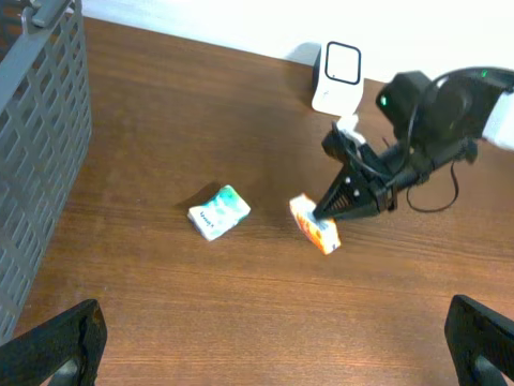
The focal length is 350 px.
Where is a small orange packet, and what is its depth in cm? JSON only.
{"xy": [318, 231], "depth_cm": 46.5}
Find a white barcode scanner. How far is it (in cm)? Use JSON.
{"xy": [337, 74], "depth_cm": 65.5}
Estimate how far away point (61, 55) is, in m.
0.331
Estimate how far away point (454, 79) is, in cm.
36.5
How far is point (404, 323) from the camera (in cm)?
51.0
